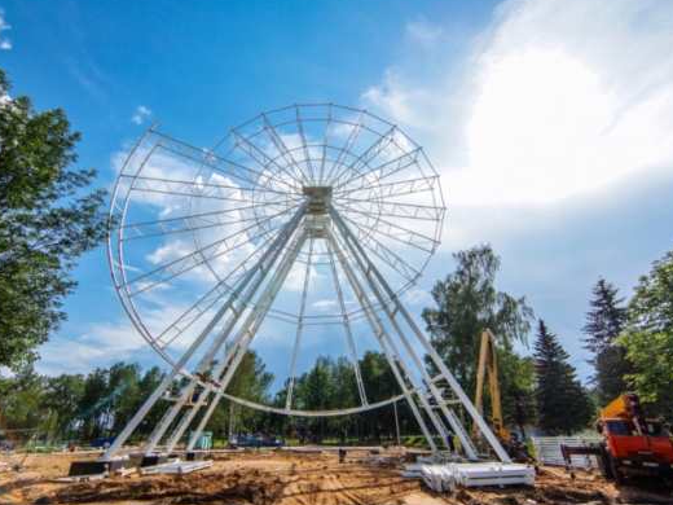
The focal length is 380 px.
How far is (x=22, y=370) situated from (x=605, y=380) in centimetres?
4858

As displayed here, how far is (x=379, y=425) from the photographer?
205 feet

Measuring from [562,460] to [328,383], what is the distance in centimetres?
4878

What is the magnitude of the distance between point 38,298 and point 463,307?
88.5ft

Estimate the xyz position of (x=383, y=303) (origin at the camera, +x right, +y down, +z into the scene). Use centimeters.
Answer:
(184, 200, 1507)

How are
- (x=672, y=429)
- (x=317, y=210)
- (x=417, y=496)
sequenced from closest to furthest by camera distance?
1. (x=417, y=496)
2. (x=317, y=210)
3. (x=672, y=429)

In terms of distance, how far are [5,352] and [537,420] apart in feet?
163

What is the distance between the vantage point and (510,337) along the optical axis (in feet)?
96.7

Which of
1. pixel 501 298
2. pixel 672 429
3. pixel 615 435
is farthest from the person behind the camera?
pixel 672 429

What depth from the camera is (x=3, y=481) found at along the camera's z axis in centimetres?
1366

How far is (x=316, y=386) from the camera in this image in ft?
216

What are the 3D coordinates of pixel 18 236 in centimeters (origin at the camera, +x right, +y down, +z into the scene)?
(-911, -46, 1068)

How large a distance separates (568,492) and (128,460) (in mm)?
13935

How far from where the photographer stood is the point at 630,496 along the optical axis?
1067 centimetres

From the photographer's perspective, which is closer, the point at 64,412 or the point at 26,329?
the point at 26,329

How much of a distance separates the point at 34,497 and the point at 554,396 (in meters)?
45.6

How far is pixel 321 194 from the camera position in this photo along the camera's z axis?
717 inches

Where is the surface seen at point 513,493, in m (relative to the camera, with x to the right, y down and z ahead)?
(4.69, 6.42, 10.41)

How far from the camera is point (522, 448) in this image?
1931 centimetres

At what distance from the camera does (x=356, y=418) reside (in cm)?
6220

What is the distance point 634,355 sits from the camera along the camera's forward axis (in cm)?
1974

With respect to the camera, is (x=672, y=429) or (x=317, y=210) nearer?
(x=317, y=210)
